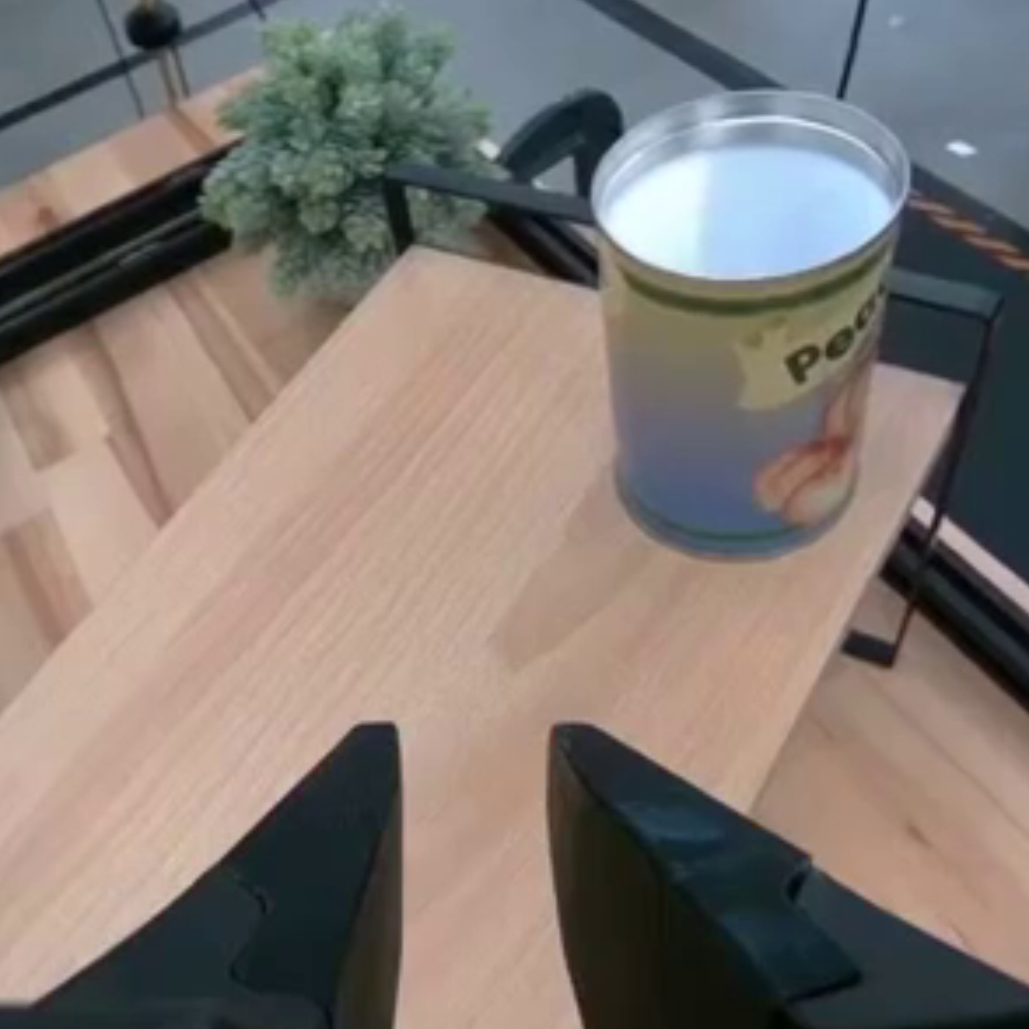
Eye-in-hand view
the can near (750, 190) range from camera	9.9 in
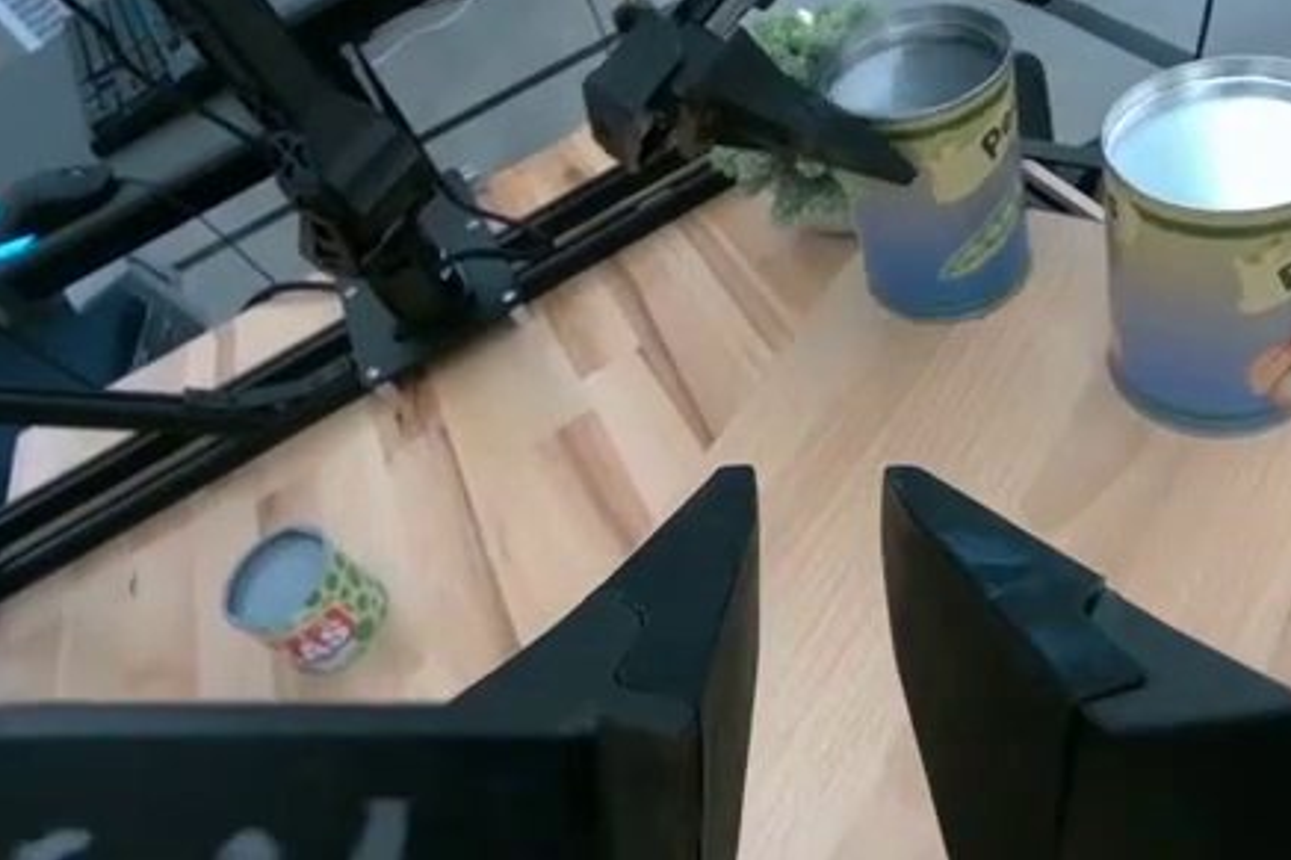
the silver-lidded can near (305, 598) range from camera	19.7 in
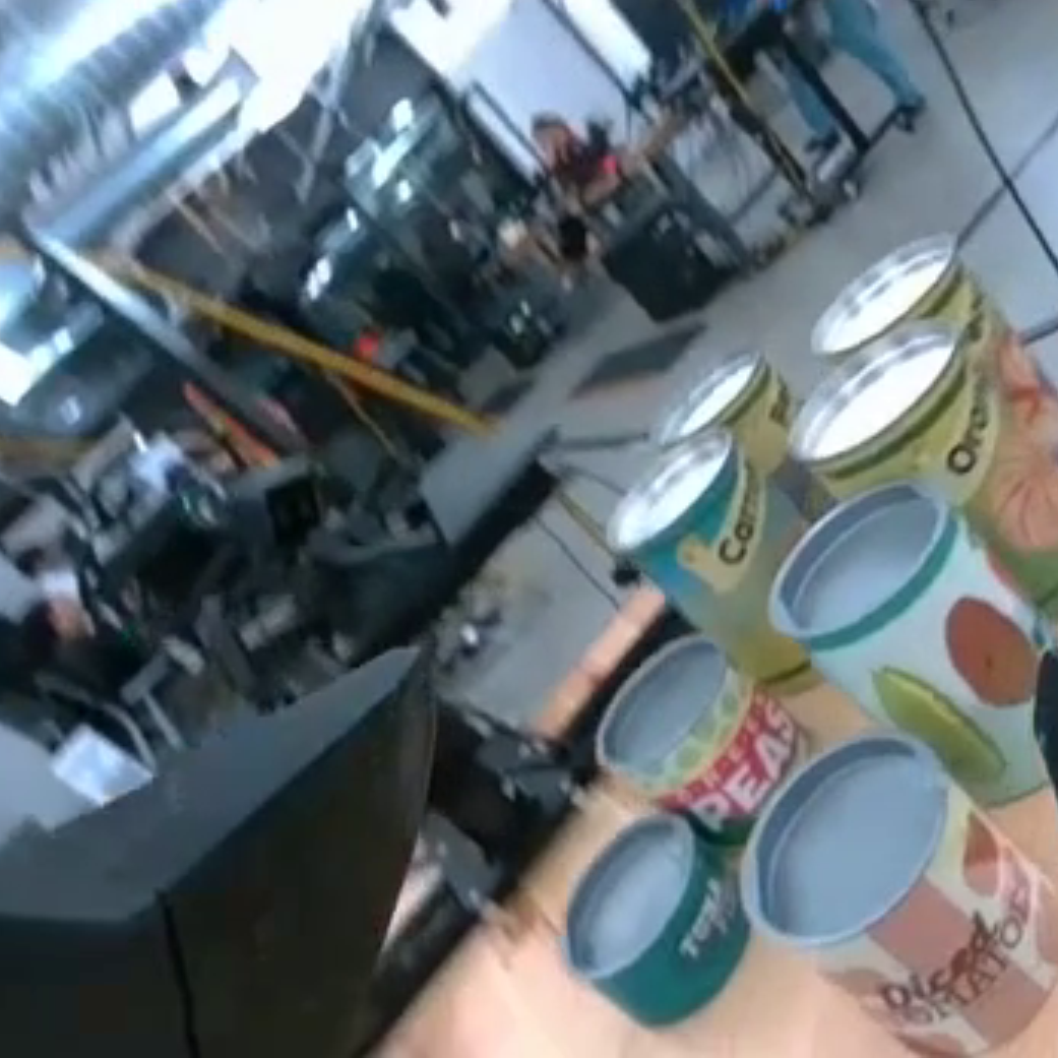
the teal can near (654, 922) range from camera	13.0 in
